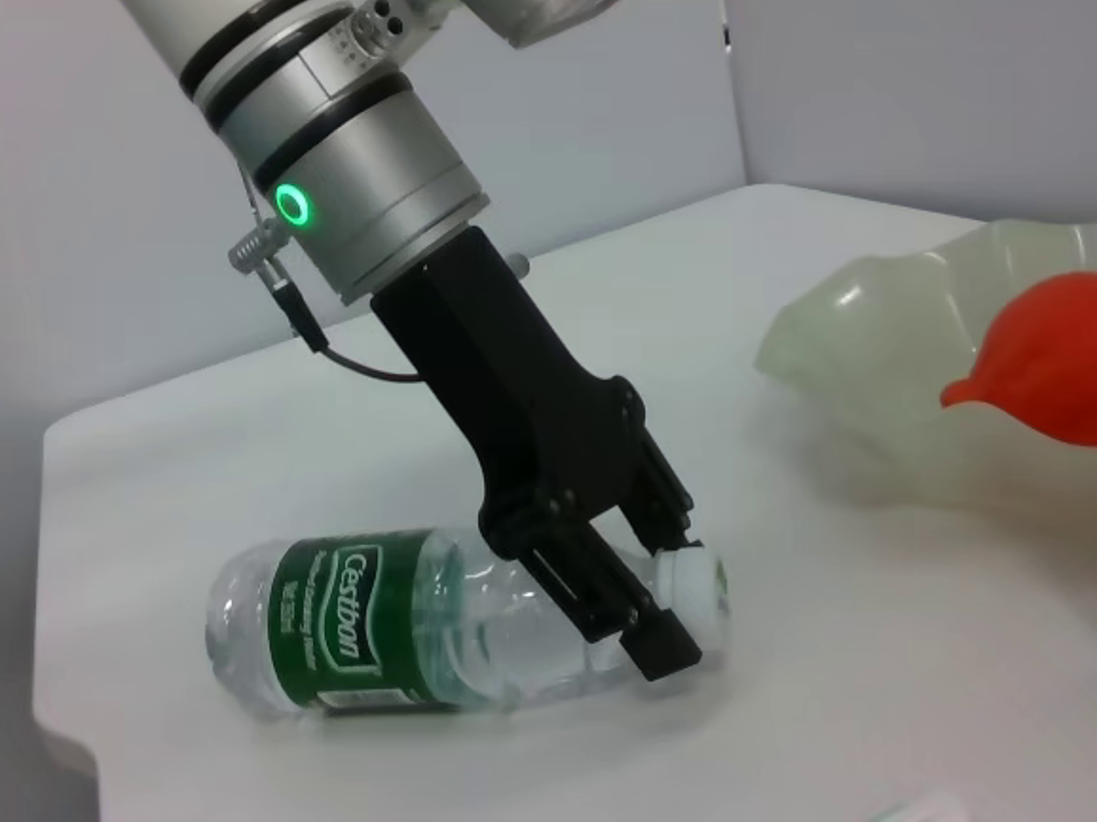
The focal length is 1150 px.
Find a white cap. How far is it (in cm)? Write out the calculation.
Location: (689, 585)
Edges: (691, 547), (691, 635)
Size in the image = 635 − 547 = 88 px
Real size ≈ 2.9 cm
Depth = focal length × real size ÷ size in the image = 1150 × 2.9 ÷ 88 = 37.9 cm
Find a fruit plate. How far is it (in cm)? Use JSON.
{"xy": [872, 346], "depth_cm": 53.2}
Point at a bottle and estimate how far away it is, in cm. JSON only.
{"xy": [407, 617], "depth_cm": 37.2}
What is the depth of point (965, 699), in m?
0.346
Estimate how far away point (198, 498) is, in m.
0.626
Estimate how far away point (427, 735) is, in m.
0.389
